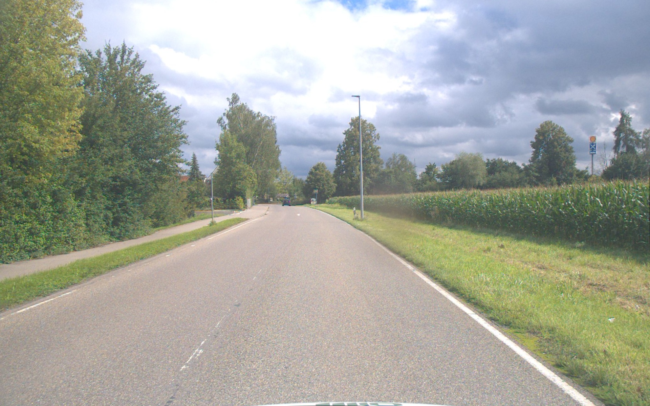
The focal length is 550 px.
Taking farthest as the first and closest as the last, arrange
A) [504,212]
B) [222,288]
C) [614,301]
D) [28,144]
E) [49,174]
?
[504,212]
[49,174]
[28,144]
[222,288]
[614,301]

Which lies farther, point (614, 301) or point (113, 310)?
point (614, 301)

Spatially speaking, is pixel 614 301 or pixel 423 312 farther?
pixel 614 301

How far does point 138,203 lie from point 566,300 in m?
25.1

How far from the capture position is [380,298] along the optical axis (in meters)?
8.22

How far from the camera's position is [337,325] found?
21.3 feet

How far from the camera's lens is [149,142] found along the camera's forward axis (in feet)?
93.0

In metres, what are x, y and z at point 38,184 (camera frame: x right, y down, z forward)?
(-9.74, -0.48, 18.26)

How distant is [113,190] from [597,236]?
71.4 feet

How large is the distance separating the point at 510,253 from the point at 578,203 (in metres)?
5.34

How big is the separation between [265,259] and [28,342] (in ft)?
25.8

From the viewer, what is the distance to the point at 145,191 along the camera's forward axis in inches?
1110

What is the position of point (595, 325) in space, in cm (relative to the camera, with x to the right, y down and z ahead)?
(308, 140, 634)

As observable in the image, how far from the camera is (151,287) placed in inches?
374

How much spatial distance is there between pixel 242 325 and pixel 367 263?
259 inches

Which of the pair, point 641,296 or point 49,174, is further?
point 49,174

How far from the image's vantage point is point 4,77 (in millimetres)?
16749

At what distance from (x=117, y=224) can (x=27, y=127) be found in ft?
38.7

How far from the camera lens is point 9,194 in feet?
57.2

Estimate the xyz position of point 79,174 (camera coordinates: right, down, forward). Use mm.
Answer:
(-9722, -944, 21136)

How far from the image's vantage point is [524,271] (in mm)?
10812

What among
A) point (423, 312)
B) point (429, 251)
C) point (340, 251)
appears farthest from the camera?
point (340, 251)

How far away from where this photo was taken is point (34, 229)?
18730 millimetres
